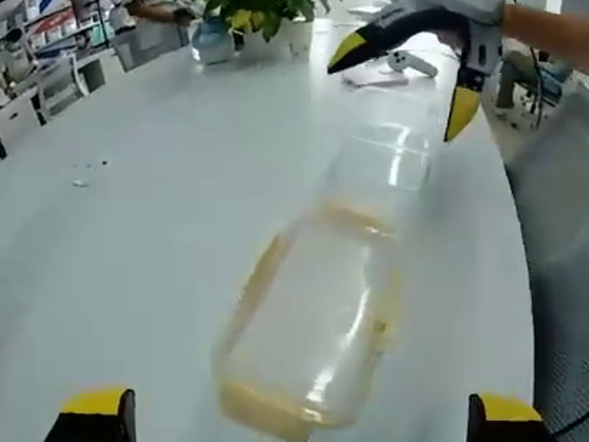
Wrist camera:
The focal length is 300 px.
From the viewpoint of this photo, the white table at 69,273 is 0.26 metres away.
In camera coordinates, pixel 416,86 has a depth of 0.60 metres.
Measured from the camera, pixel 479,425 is 0.07 metres away.
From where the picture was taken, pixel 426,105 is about 0.51 metres away.
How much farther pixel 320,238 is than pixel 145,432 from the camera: 0.12 metres.
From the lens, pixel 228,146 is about 0.40 metres away.
